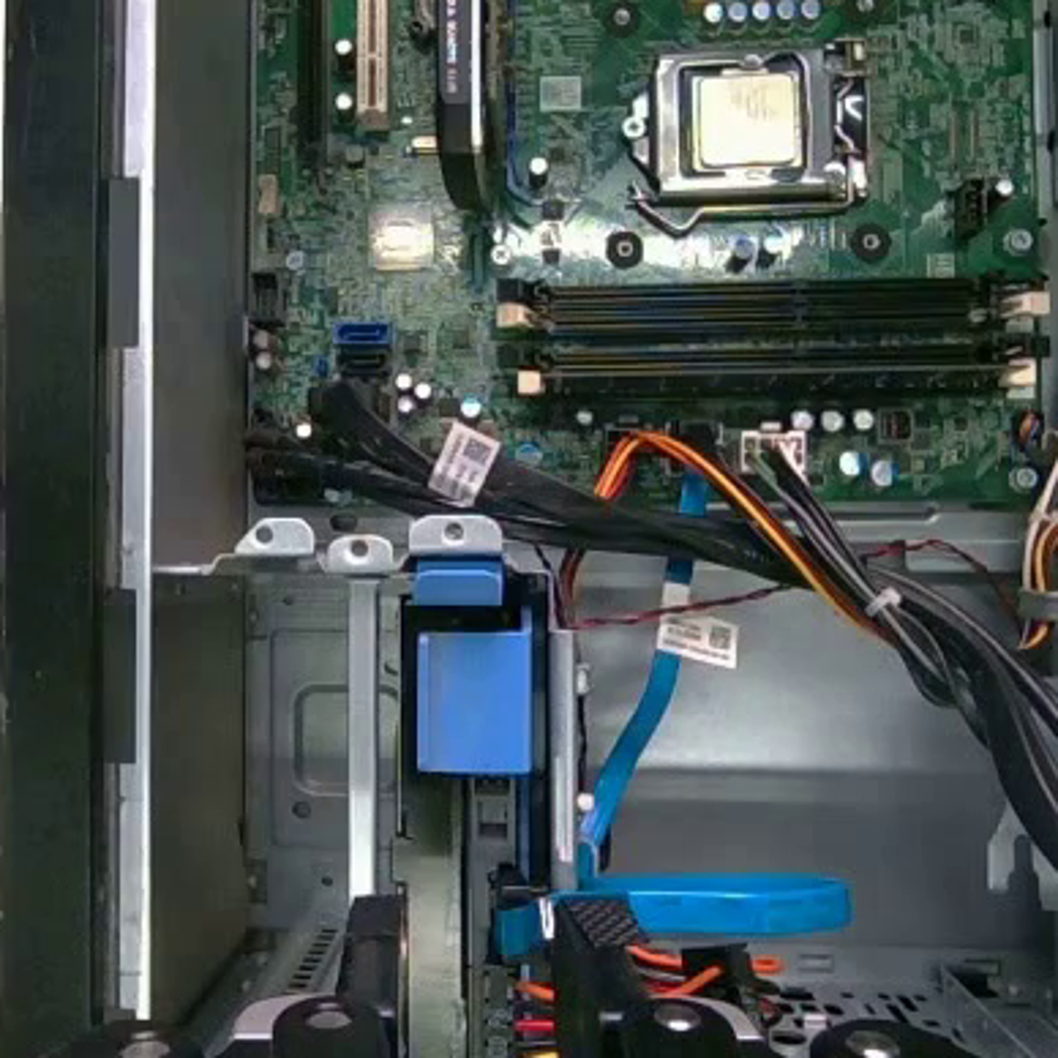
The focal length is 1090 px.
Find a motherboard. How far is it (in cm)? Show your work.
Pixel: (633, 143)
Opposite edges: (257, 184), (1034, 184)
Size in the image = 1034 - 257 = 777 px
Actual size ≈ 24.3 cm
Depth = focal length × actual size / size in the image = 1090 × 24.3 / 777 = 34.1 cm
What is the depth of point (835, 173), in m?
0.333
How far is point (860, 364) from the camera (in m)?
0.316
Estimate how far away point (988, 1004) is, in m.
0.319
